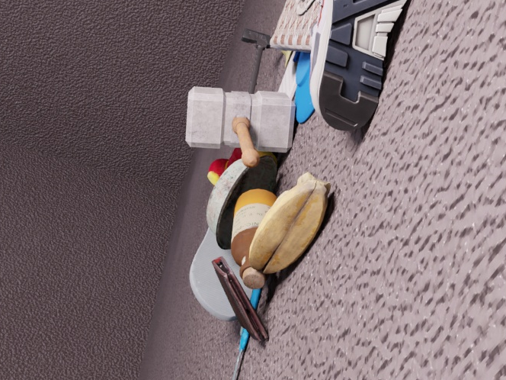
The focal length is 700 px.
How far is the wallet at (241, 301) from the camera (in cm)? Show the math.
Endpoints: (214, 259), (263, 343)
Real size ≈ 12.7 cm
Apparent size = sqrt((263 - 214)^2 + (343 - 259)^2) = 97 px
Distance = focal length * real size / apparent size = 700 * 12.7 / 97 = 91.6 cm
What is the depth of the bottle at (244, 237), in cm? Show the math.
Endpoints: (259, 189), (246, 287)
Real size ≈ 13.5 cm
Apparent size = sqrt((259 - 246)^2 + (287 - 189)^2) = 99 px
Distance = focal length * real size / apparent size = 700 * 13.5 / 99 = 95.5 cm
